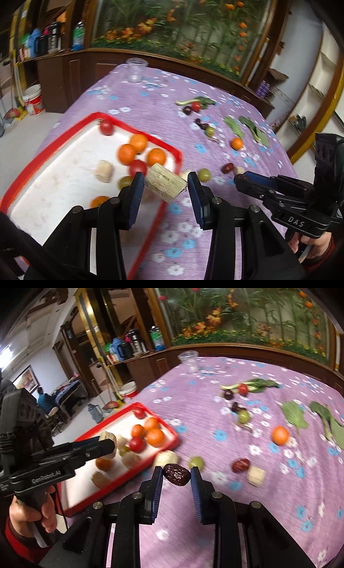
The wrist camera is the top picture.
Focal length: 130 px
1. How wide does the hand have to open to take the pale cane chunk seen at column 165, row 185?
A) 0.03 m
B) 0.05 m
A
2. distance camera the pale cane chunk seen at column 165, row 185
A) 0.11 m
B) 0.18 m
A
